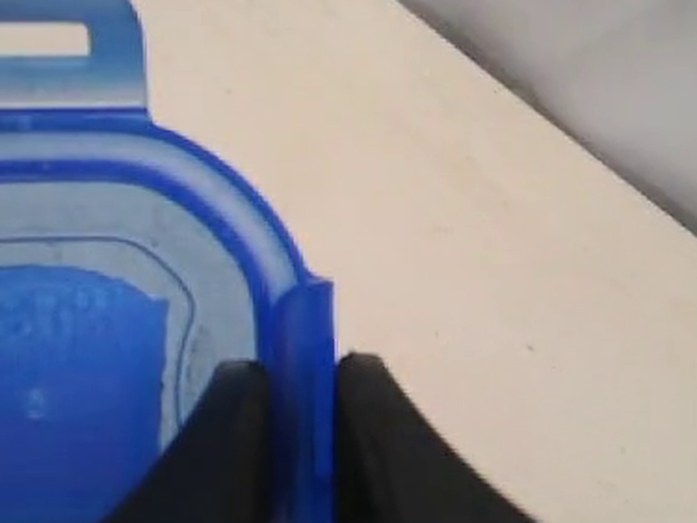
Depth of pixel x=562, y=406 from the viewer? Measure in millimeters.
395 millimeters
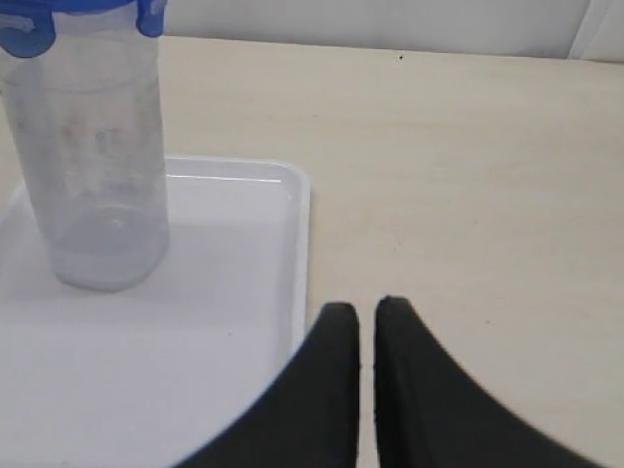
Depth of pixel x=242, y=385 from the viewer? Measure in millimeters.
326 millimeters
